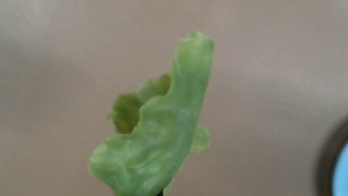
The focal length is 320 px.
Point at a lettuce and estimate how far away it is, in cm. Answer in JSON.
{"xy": [155, 132], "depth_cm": 11.8}
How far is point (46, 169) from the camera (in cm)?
41.2
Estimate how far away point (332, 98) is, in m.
0.430
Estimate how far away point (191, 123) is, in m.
0.121
